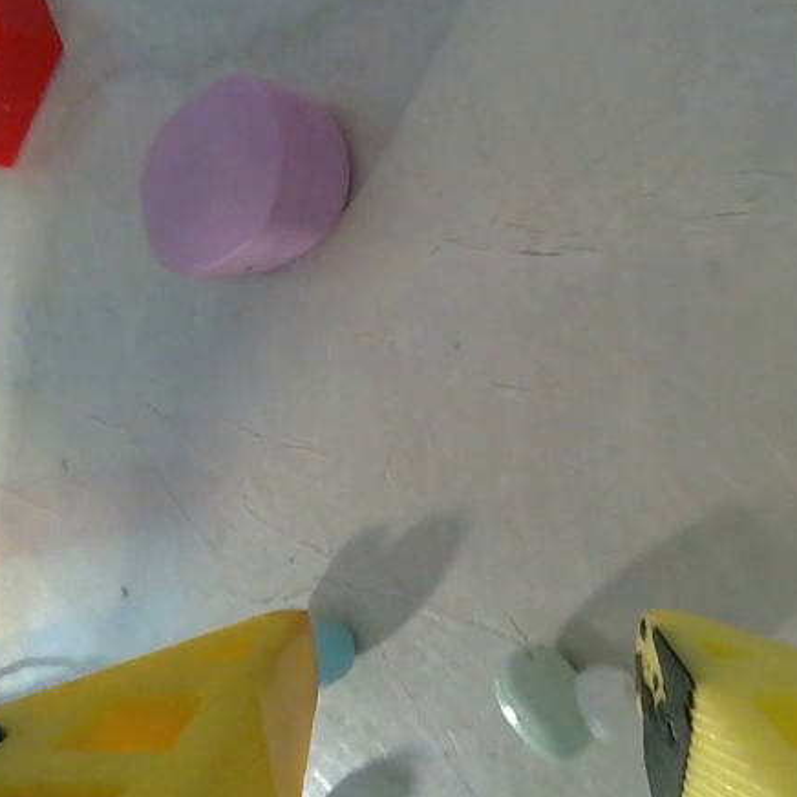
(1) Dragging a cursor across the photo from the right edge to the left edge, which would it pass first, the blue earbud @ (335, 646) or the loose mint earbud @ (540, 701)?
Solution: The loose mint earbud
(2) Which side of the purple case @ (244, 176) do I nudge, right or left, so it ends up farther from the middle of the image?
Solution: Right
(3) If a person looks straight into the lens, is the loose mint earbud @ (540, 701) on their right side relative to the blue earbud @ (335, 646)?
Solution: No
(4) Which half of the photo would a careless crop have to discard to lose the purple case @ (244, 176), right or left?
Solution: Left
